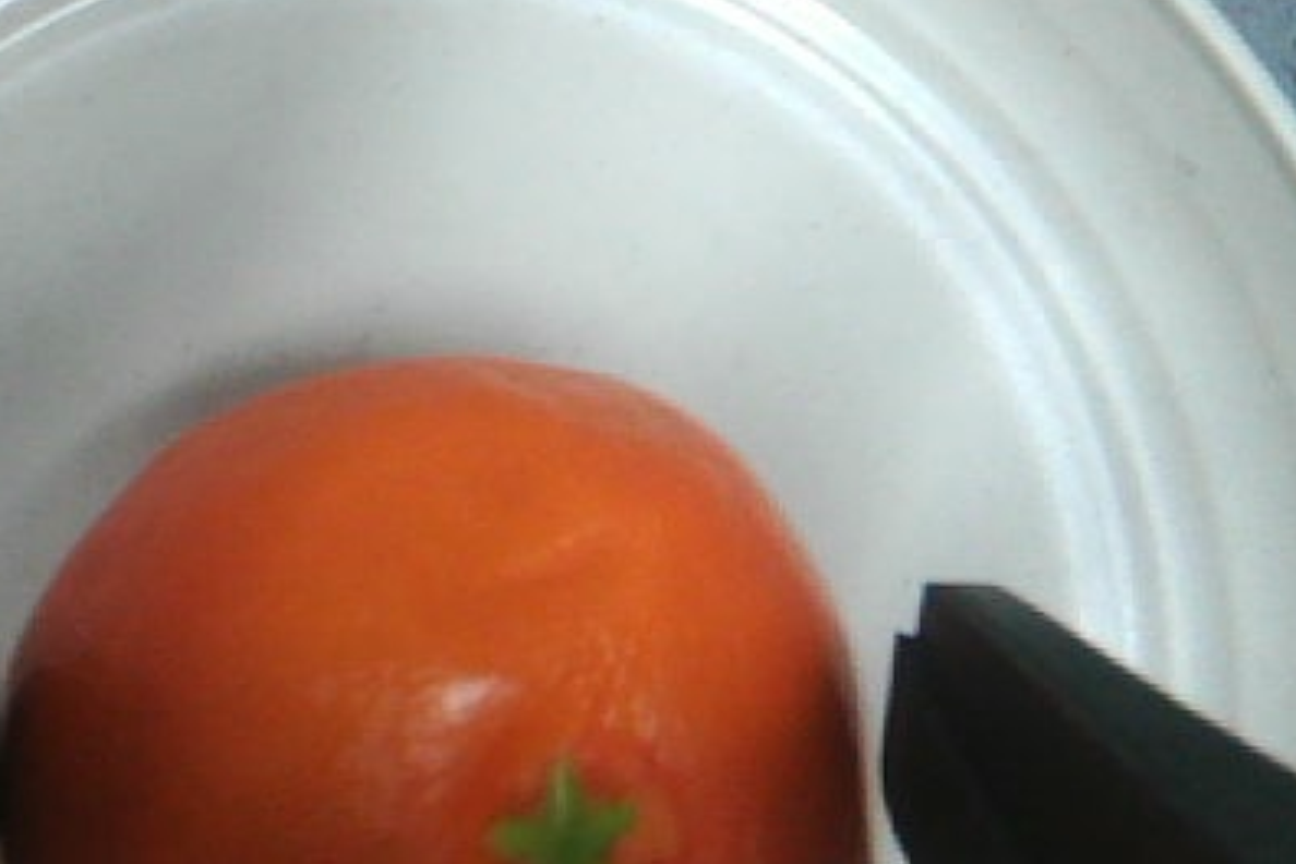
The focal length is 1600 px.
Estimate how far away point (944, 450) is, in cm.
17.0
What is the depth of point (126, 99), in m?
0.16
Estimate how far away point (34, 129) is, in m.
0.16
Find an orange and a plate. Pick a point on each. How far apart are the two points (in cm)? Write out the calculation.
Orange: at (436, 855), depth: about 9.7 cm
Plate: at (198, 21), depth: about 16.5 cm
Offset across the image: about 6.8 cm
Depth offset = 16.5 - 9.7 = 6.8 cm
Straight-line distance = sqrt(offset across the image^2 + depth offset^2) = sqrt(6.8^2 + 6.8^2) = 9.6 cm
